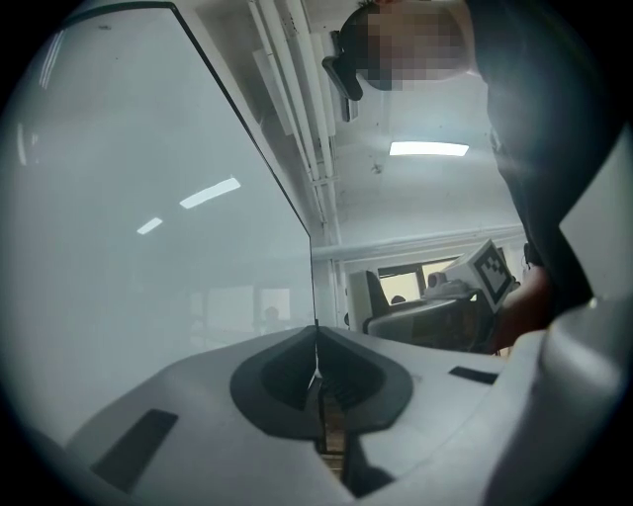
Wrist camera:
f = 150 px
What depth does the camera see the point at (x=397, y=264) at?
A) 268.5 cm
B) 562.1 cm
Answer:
A
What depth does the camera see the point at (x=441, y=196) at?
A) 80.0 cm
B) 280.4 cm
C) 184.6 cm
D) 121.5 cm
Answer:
B
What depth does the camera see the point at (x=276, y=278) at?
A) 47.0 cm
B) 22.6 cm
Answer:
A
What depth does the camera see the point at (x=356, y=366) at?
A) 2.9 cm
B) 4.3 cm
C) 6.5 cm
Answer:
C
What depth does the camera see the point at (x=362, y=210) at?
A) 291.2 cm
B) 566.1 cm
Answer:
A
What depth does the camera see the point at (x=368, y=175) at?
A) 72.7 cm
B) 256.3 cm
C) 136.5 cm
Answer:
B
